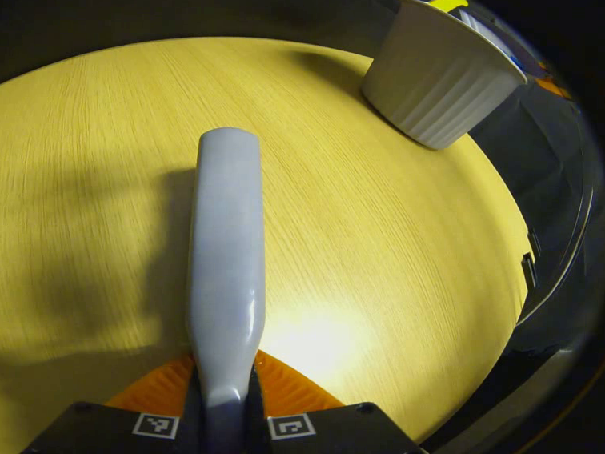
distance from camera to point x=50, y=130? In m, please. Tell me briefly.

Point x=50, y=130 is at a depth of 0.12 meters.

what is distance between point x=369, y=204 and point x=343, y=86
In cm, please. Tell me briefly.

The vector from point x=369, y=204 to point x=343, y=86 has a length of 23 centimeters.

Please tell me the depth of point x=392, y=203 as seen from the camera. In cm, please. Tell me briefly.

Point x=392, y=203 has a depth from the camera of 23 centimeters.

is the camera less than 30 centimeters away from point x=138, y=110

yes

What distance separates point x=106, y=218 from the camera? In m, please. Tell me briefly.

The camera sees point x=106, y=218 at a depth of 0.12 meters.

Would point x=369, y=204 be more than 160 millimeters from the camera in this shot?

yes

